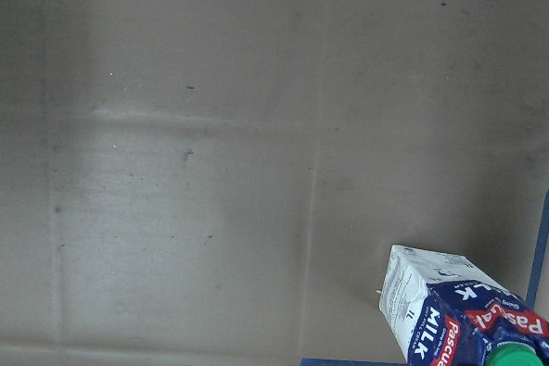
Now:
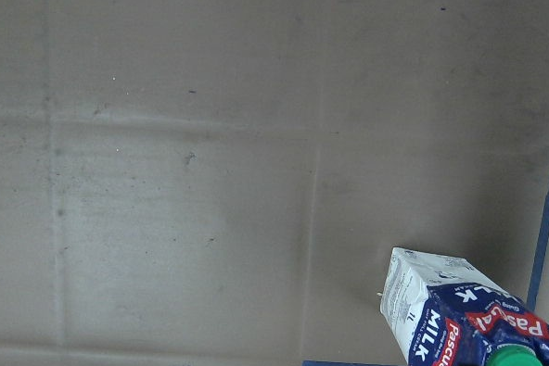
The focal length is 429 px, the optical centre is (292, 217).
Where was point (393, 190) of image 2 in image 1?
[393, 187]
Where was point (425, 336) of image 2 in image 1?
[424, 334]
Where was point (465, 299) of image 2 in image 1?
[464, 297]
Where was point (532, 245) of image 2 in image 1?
[532, 242]
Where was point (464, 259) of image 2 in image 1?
[463, 257]
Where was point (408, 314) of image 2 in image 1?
[407, 312]
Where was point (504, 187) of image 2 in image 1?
[504, 184]
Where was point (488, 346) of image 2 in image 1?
[488, 344]
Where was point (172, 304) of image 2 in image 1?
[170, 301]
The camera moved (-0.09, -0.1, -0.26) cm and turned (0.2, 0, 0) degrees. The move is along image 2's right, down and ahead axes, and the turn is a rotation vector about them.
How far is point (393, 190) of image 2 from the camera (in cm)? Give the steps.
Same point in image 1: (393, 187)
Lens distortion: small
Corrected for the turn = (393, 187) rotated by (-0.2, 0, 0) degrees = (393, 189)
Parallax in y = 189 - 190 = -1 px, too small to triangulate
Depth by eye: about 41.9 cm
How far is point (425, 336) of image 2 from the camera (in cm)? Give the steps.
Same point in image 1: (424, 334)
Lens distortion: small
Corrected for the turn = (424, 334) rotated by (-0.2, 0, 0) degrees = (424, 336)
Parallax in x = 424 - 425 = -1 px, too small to triangulate
Depth by eye: about 31.7 cm
